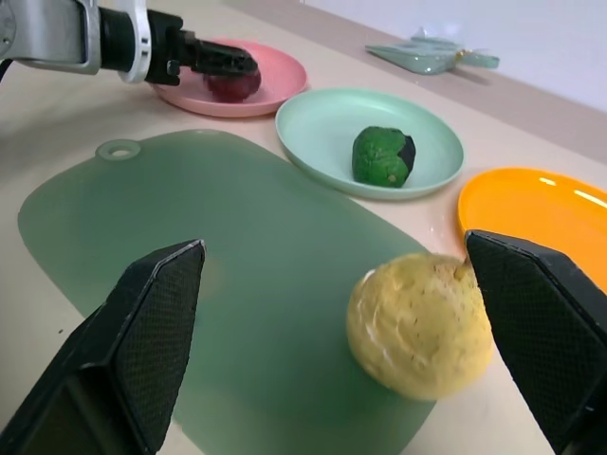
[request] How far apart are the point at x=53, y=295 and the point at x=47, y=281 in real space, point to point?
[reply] 1.3 cm
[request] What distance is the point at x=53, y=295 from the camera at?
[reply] 22.7 cm
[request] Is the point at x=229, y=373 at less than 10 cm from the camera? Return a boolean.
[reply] False
